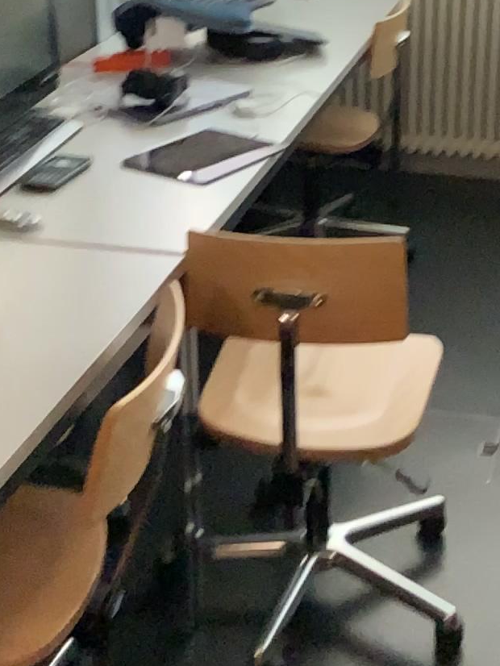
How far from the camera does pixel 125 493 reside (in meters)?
2.50

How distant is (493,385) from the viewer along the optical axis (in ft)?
10.4

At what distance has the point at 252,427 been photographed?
7.43ft

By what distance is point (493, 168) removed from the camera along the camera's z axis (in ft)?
14.5

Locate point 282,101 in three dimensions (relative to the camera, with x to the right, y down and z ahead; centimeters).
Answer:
(7, -52, 285)

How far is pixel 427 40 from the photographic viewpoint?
4.32 metres

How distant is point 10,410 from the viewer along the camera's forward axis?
1657 millimetres

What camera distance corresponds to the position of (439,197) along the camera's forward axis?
4.37 metres

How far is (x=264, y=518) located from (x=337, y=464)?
435 millimetres

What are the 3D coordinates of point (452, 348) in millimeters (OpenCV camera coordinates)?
(531, 42, 3380)

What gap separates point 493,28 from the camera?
4238mm

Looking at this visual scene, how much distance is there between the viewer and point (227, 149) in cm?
256

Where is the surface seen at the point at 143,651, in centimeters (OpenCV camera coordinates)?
(-19, 56, 235)
